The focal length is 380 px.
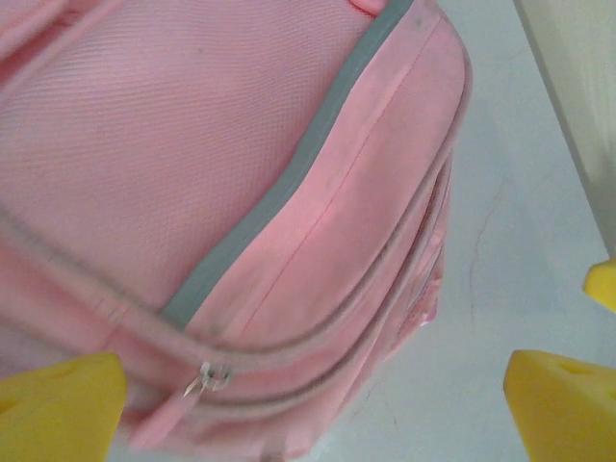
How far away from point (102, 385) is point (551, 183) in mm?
558

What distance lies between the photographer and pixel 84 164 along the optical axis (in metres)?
0.127

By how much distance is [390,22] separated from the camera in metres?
0.208

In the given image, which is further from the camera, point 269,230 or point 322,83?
point 322,83

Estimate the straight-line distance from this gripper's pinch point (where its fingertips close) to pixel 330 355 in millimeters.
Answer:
84

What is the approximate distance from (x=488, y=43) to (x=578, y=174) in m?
0.239

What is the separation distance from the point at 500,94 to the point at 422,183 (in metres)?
0.353

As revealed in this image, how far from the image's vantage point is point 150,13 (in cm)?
15.1

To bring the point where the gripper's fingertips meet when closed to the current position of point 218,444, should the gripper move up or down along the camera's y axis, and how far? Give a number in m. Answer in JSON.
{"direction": "down", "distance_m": 0.049}

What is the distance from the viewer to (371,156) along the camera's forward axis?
0.189m

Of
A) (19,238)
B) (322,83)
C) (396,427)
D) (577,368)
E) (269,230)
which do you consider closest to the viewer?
(577,368)

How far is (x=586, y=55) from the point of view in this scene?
52.9 centimetres

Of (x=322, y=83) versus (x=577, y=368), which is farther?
(x=322, y=83)

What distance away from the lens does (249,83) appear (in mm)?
167

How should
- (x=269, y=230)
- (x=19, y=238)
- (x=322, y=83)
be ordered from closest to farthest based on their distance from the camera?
1. (x=19, y=238)
2. (x=269, y=230)
3. (x=322, y=83)

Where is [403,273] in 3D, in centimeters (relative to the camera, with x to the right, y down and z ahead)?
(5.1, 2.3, 20.2)

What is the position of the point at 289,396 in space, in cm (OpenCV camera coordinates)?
(-0.8, 7.1, 16.3)

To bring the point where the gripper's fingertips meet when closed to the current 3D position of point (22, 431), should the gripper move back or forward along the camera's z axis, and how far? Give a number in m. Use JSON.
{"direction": "back", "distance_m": 0.030}

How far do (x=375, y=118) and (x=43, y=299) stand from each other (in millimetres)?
159

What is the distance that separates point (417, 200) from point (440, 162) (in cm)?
2.9

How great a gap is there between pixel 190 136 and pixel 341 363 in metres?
0.120

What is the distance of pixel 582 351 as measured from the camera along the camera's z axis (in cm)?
45.7

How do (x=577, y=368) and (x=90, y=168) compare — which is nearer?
(x=577, y=368)

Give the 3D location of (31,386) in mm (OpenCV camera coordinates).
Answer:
(-55, 31, 74)

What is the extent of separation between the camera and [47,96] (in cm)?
12.6

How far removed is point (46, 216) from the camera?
11.8 centimetres

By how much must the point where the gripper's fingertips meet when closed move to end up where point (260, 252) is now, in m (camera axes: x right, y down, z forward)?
(-0.020, -0.026, 0.053)
